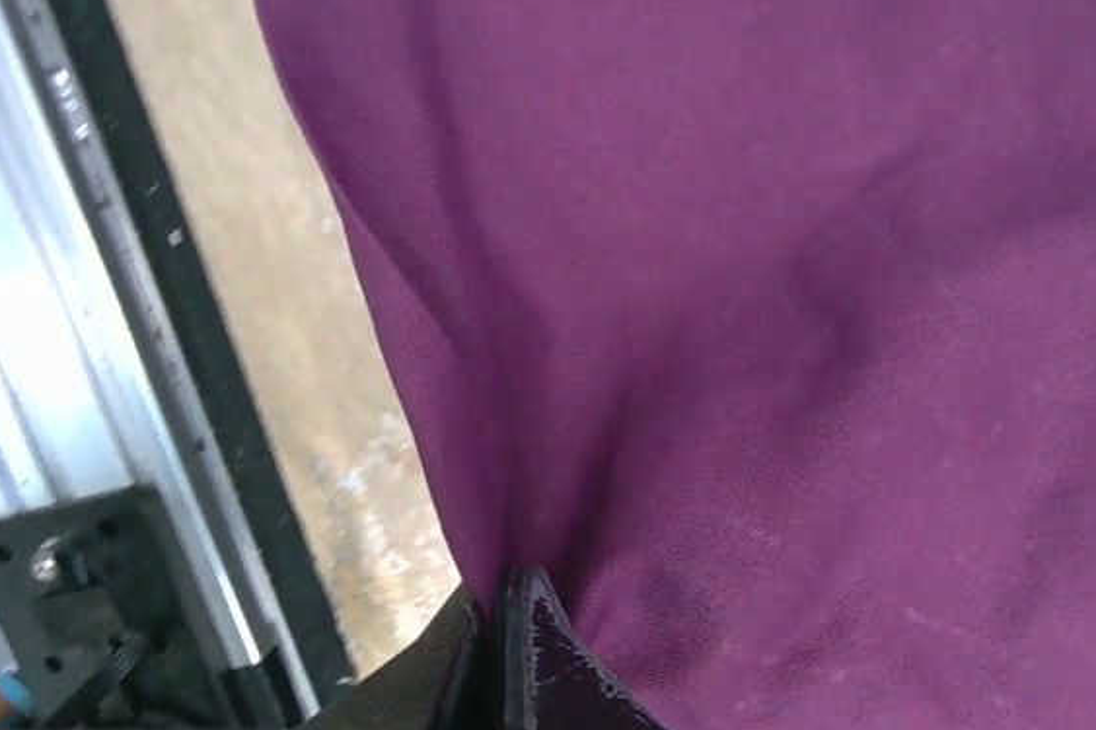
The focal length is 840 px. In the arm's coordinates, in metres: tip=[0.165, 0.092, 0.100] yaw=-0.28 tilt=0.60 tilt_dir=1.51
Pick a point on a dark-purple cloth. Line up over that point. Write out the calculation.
Dark-purple cloth: at (863, 255)
Spot straight below the gripper: (557, 474)
Offset right in the image: about 0.073 m
Offset up in the image: about 0.055 m
Image right, in the arm's axes = (cos(yaw), sin(yaw)) = (cos(-0.28), sin(-0.28)) = (0.961, -0.276)
Image up, in the arm's axes = (-sin(yaw), cos(yaw)) = (0.276, 0.961)
Move = offset right * image right + offset up * image up = 0.073 * (0.961, -0.276) + 0.055 * (0.276, 0.961) = (0.085, 0.033) m
Goal = tip + move = (0.165, 0.092) + (0.085, 0.033) = (0.250, 0.125) m
Distance to move = sqrt(0.085^2 + 0.033^2) = 0.091 m
Already lined up (within 0.02 m)? 0.091 >= 0.02, so no
